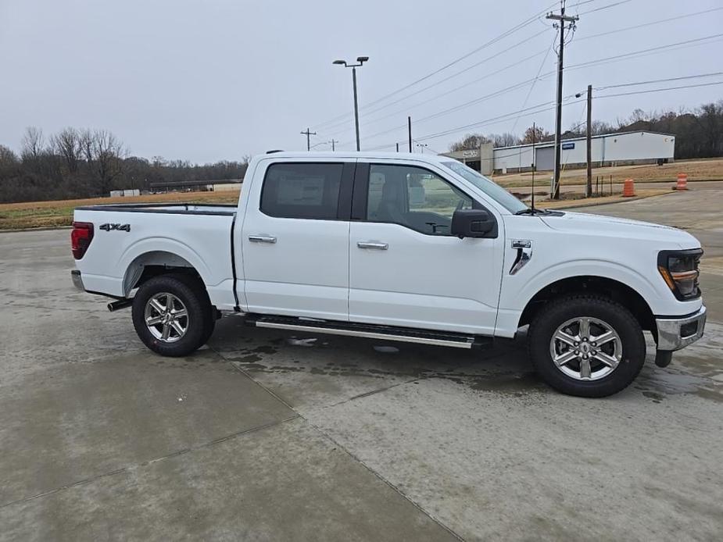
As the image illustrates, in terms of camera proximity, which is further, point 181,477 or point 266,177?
point 266,177

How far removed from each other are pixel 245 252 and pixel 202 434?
6.21 ft

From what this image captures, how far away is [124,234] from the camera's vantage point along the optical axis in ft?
18.0

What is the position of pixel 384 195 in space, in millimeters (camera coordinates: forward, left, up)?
(4773, -213, 686)

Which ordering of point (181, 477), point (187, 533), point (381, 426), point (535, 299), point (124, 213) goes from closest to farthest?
point (187, 533) → point (181, 477) → point (381, 426) → point (535, 299) → point (124, 213)

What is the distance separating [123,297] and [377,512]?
3.99m

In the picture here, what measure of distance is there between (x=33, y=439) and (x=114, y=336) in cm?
273

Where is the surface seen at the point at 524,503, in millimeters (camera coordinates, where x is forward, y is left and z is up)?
(2891, -899, -1280)

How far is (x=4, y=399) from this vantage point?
438cm

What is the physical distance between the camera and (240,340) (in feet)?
20.0

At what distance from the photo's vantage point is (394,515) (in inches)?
110

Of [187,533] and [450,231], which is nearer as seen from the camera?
[187,533]

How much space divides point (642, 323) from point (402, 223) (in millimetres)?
2256

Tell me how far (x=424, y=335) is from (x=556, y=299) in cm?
114

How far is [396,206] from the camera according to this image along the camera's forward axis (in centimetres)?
476

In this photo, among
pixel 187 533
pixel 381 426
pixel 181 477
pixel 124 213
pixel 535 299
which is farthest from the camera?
pixel 124 213

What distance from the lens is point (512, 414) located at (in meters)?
4.01

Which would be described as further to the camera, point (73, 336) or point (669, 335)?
point (73, 336)

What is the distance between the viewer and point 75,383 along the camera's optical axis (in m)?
4.73

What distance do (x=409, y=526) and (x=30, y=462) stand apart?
246 centimetres

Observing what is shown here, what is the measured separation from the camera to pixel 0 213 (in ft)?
123

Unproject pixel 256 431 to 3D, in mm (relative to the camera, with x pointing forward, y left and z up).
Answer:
(3760, 750, -1150)

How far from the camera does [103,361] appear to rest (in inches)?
211
